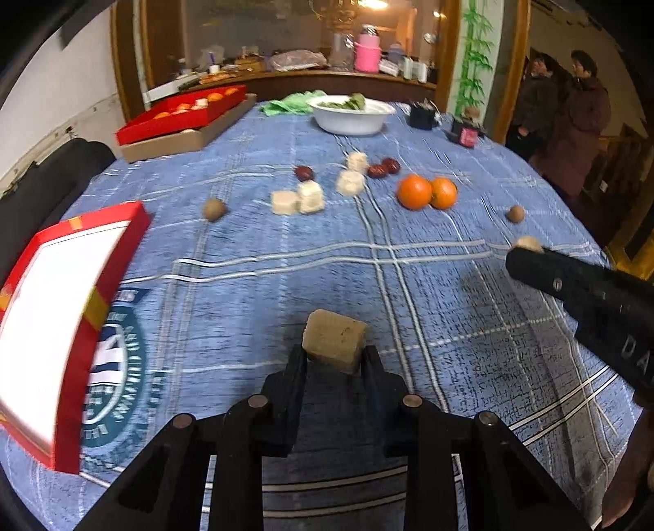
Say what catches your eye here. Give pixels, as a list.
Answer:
- white floor [53, 327]

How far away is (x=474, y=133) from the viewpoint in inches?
14.42

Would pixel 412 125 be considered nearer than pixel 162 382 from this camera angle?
No

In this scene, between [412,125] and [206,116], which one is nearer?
[206,116]

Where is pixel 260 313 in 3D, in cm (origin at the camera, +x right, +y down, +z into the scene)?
(-4.4, 1.5, 15.9)

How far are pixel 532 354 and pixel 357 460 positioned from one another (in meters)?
0.148

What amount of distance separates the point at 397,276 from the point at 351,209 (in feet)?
0.284

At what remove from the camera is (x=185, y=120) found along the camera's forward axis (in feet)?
1.053

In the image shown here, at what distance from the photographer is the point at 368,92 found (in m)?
0.636

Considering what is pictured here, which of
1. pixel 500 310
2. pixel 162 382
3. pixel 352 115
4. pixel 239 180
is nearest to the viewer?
pixel 162 382

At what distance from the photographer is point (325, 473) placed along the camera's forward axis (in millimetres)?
101

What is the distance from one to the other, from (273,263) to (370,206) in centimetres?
11.3

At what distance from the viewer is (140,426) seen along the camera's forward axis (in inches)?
4.14

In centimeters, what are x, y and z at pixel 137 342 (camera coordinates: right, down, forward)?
(-13.3, 3.7, 13.6)

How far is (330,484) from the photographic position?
98 mm

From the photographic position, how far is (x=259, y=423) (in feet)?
0.222

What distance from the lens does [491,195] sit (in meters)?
0.272

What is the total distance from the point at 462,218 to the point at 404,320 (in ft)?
0.492
